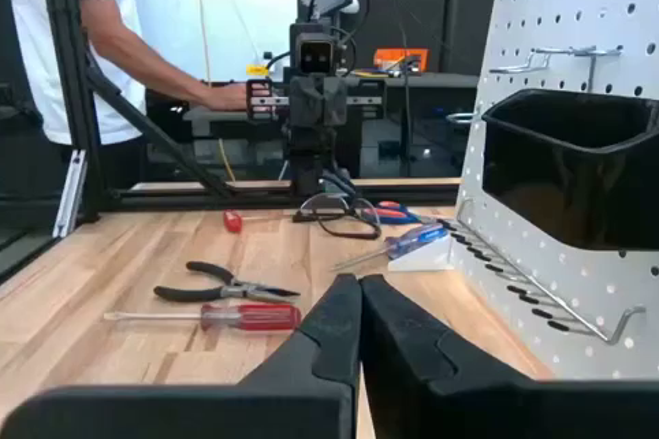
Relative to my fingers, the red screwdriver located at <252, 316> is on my left.
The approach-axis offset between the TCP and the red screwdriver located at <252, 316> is 0.27m.
